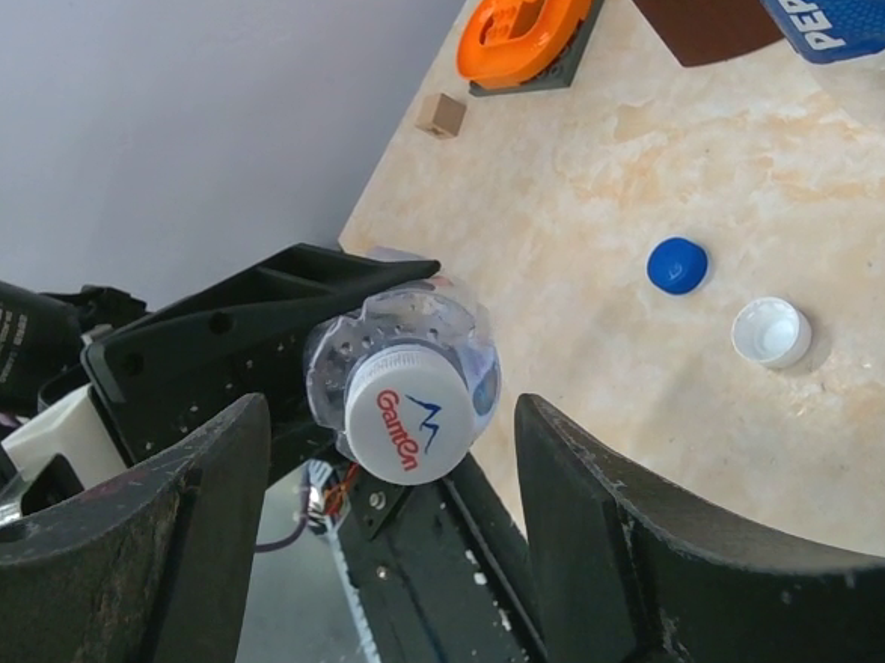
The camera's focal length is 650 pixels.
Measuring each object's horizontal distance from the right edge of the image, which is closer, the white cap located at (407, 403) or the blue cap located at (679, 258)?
The blue cap.
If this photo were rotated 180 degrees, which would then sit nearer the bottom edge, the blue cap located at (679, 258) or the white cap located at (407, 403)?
The blue cap.
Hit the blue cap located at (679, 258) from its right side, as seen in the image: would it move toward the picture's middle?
Yes.
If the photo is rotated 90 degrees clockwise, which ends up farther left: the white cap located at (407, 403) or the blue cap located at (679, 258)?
The white cap.
